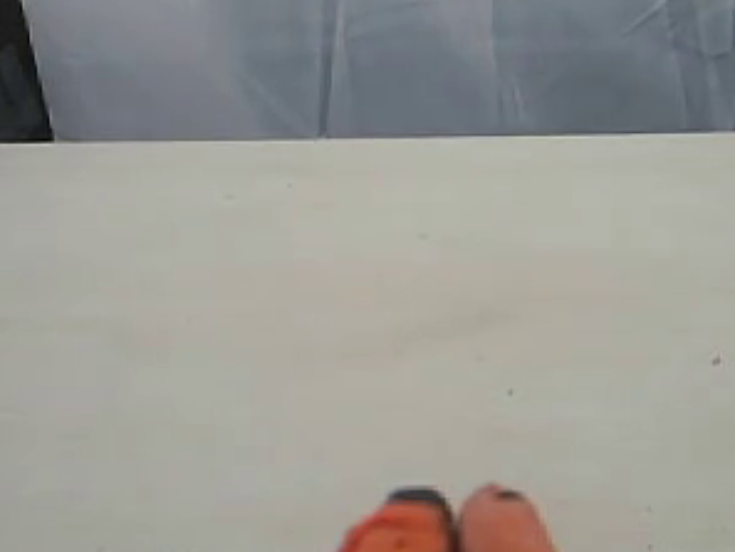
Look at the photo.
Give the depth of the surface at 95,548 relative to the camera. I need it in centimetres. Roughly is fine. 41 cm
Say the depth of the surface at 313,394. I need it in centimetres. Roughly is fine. 48 cm
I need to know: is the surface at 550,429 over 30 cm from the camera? yes
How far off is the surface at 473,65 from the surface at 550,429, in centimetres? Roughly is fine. 42 cm
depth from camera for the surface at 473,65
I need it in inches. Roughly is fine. 32 in
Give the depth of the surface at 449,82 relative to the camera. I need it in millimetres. 823 mm
